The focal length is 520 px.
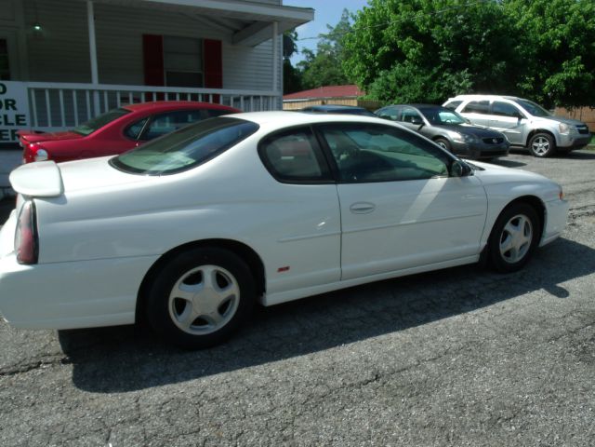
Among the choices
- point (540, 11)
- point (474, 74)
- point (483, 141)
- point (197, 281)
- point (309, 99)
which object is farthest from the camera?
point (309, 99)

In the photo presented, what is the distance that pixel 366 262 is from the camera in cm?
383

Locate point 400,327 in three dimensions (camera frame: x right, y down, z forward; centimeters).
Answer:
(73, 73, 370)

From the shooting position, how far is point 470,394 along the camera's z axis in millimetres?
2906

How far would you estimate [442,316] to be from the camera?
12.7ft

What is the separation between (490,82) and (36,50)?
17381 millimetres

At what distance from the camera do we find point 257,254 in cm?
338

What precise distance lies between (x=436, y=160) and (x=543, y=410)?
6.89 feet

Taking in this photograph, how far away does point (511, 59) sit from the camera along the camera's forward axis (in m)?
21.8

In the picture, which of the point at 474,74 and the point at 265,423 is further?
the point at 474,74

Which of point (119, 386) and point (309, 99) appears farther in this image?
point (309, 99)

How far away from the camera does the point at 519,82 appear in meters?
23.0

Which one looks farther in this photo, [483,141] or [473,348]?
[483,141]

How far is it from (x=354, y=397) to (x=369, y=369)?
1.03 ft

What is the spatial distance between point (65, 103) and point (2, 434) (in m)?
10.8

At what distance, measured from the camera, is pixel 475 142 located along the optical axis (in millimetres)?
11344

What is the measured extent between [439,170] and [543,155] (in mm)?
11120

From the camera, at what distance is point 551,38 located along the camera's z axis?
81.2ft

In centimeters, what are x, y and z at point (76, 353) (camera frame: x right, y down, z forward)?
(-140, 82, 332)

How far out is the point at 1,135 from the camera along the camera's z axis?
827 cm

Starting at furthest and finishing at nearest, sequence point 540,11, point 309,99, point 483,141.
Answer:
1. point 309,99
2. point 540,11
3. point 483,141

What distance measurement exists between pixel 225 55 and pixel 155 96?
374 centimetres

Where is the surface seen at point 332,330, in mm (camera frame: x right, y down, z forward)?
(243, 742, 3646)
